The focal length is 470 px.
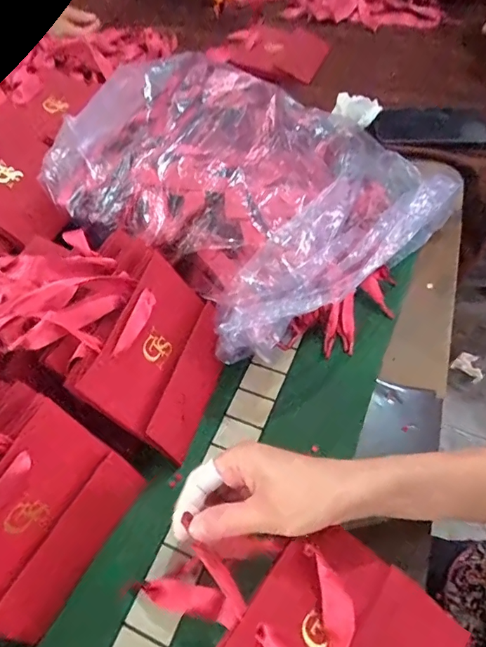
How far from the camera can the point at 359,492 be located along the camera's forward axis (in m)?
0.321

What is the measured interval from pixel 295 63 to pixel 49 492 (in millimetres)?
785

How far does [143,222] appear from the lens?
471 millimetres

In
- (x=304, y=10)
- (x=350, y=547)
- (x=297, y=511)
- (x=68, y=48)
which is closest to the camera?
(x=297, y=511)

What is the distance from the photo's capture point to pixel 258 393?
0.467 meters

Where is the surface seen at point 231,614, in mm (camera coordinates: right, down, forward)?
(-8, 191, 306)

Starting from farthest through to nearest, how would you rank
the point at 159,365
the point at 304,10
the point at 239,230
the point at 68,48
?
1. the point at 304,10
2. the point at 68,48
3. the point at 239,230
4. the point at 159,365

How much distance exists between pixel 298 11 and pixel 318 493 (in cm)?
94.4

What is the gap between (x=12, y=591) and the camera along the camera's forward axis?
33.0 cm

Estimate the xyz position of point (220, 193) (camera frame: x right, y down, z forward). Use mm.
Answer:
(-22, -127, 455)

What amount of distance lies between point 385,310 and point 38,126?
48.9cm

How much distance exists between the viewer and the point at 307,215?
45.6 cm

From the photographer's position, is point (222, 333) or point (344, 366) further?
point (344, 366)

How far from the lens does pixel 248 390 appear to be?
18.47 inches

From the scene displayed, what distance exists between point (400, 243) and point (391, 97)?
2.385 feet

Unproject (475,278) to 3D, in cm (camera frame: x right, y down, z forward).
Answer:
(50.7, -9.9, 101.8)

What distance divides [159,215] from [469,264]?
0.738 m

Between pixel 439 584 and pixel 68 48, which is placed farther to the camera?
pixel 68 48

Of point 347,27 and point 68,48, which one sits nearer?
point 68,48

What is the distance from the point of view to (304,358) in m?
0.482

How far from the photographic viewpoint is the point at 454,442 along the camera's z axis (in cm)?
92.2

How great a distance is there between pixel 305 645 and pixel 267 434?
0.176 m

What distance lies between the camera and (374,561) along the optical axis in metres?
0.351
